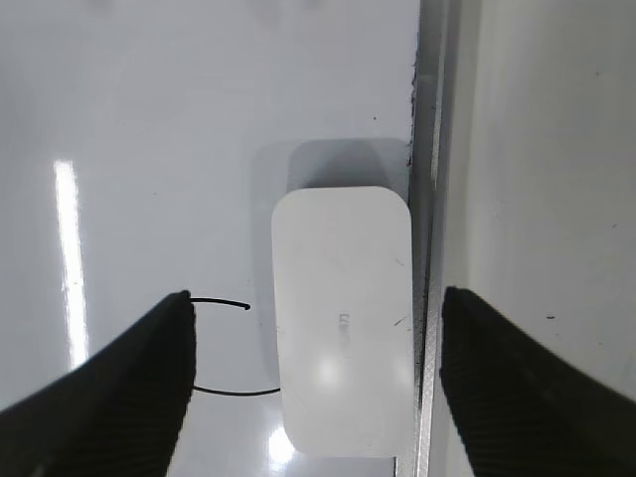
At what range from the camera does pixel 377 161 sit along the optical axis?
22.7 cm

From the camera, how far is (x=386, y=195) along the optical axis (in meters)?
0.20

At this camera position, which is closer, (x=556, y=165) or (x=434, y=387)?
(x=556, y=165)

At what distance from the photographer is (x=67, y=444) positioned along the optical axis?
0.210 ft

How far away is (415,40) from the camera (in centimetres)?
21.4

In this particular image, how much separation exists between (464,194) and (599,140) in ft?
0.21

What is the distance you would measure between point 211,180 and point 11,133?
101mm

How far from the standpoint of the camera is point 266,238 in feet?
0.79

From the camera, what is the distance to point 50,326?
263mm

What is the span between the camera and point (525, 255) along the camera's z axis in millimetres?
240

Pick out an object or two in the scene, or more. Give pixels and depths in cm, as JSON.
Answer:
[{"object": "eraser", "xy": [343, 318], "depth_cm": 21.2}]

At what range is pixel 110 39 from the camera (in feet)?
0.74

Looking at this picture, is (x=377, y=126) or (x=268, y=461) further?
(x=268, y=461)

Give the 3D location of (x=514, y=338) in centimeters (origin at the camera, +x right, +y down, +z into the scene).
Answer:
(3.6, 2.2, 9.2)

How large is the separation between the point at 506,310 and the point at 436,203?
68 mm

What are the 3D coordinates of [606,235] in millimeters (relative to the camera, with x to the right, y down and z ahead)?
(137, 7, 235)

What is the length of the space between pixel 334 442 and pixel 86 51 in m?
0.22
